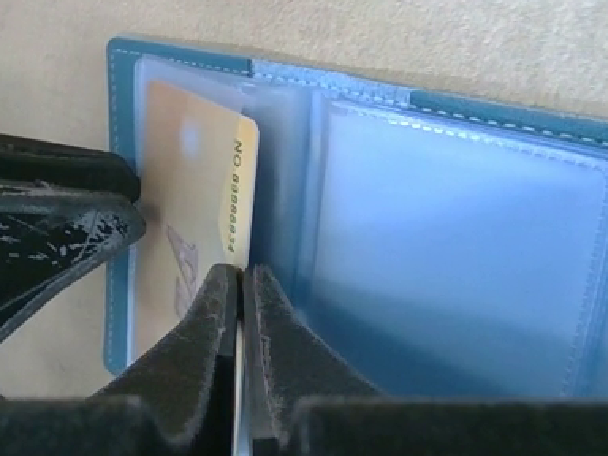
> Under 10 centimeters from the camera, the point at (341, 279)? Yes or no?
no
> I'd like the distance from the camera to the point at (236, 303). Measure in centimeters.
12.2 centimeters
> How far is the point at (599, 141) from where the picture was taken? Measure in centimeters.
10.5 centimeters
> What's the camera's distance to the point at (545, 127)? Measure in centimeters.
11.0 centimeters
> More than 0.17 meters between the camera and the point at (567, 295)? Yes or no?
no
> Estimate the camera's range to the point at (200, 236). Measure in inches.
6.4 inches
